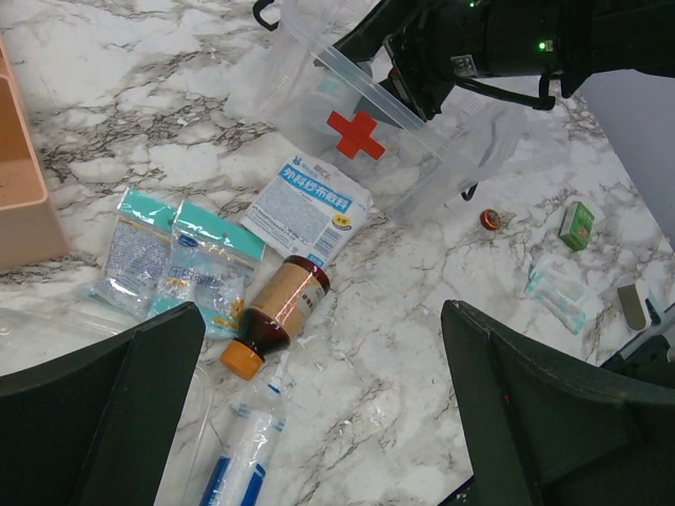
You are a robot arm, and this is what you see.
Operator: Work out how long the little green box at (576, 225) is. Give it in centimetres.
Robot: about 6.4cm
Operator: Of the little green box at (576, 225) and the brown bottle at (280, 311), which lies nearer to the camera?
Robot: the brown bottle
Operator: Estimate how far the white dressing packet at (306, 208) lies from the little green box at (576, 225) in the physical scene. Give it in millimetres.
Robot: about 365mm
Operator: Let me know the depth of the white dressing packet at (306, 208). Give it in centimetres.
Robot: about 37.4cm
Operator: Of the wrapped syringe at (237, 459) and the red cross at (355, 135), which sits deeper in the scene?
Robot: the red cross
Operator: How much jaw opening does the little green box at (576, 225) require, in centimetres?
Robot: about 3.8cm
